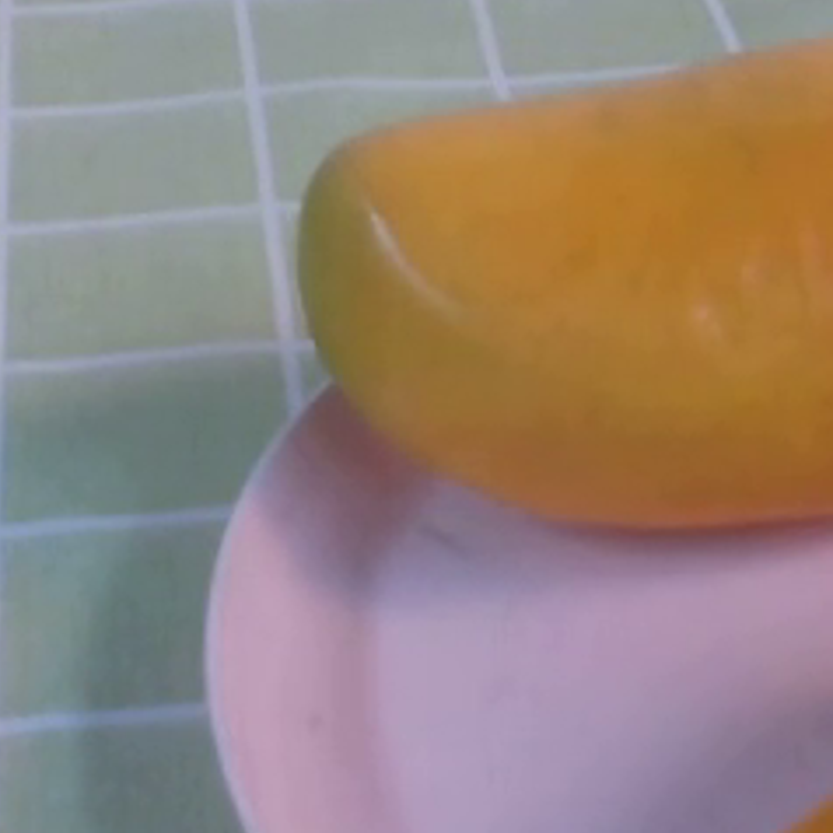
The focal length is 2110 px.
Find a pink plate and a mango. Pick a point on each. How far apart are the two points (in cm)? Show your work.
Pink plate: at (516, 740), depth ≈ 27.9 cm
Mango: at (827, 274), depth ≈ 26.5 cm
Difference across the image ≈ 7.1 cm
Depth difference = 27.9 - 26.5 = 1.4 cm
Straight-line distance = sqrt(difference across the image^2 + depth difference^2) = sqrt(7.1^2 + 1.4^2) = 7.2 cm
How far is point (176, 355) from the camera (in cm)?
34.6
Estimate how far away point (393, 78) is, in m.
0.409
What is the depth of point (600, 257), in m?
0.266
